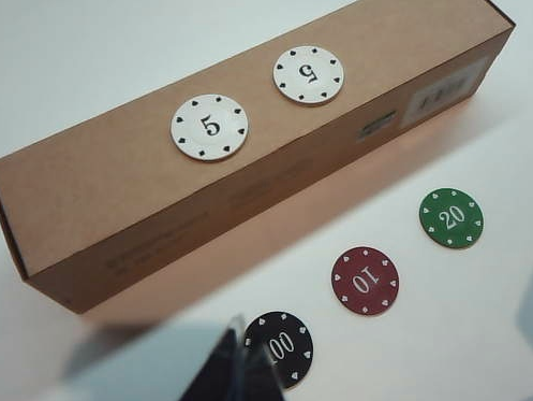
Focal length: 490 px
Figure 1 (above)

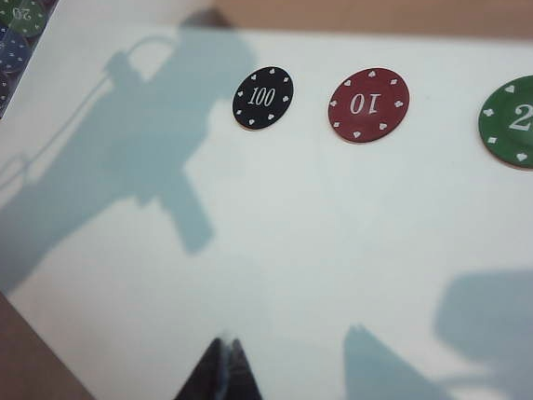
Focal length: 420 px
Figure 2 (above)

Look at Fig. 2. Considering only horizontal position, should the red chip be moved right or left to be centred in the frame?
Left.
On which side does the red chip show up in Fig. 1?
Right.
